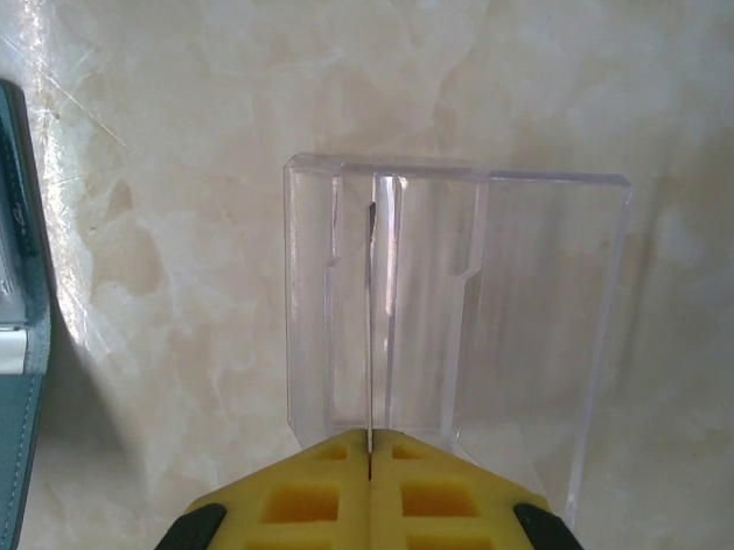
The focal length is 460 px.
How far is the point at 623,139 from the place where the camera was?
161 mm

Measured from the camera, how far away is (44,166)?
15.3 centimetres

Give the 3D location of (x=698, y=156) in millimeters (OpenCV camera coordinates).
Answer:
(120, -43, 164)

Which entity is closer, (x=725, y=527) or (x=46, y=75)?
(x=46, y=75)

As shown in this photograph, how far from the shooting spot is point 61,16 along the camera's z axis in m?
0.143

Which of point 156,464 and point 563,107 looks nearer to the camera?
point 563,107

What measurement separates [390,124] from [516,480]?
15.6 centimetres

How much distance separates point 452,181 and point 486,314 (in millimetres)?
54

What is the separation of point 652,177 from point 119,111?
7.33 inches

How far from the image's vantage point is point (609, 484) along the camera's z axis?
7.78 inches

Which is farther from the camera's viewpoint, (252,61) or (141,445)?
(141,445)

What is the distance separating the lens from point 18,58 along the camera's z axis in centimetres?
14.5

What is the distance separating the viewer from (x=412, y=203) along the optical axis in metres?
0.147

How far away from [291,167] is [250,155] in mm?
14

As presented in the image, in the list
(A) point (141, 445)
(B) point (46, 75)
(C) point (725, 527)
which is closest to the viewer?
(B) point (46, 75)

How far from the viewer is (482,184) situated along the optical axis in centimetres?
14.8

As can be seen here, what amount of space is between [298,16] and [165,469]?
0.176 m

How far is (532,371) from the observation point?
0.597ft

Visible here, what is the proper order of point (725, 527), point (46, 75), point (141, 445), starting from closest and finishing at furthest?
point (46, 75), point (141, 445), point (725, 527)

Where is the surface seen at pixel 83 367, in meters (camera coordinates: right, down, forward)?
(-0.107, 0.035, 0.171)

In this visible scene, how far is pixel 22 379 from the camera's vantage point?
0.157 metres

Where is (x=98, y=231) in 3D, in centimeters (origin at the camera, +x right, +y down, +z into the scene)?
(-9.4, -1.5, 15.9)

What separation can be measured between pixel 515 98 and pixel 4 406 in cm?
20.3
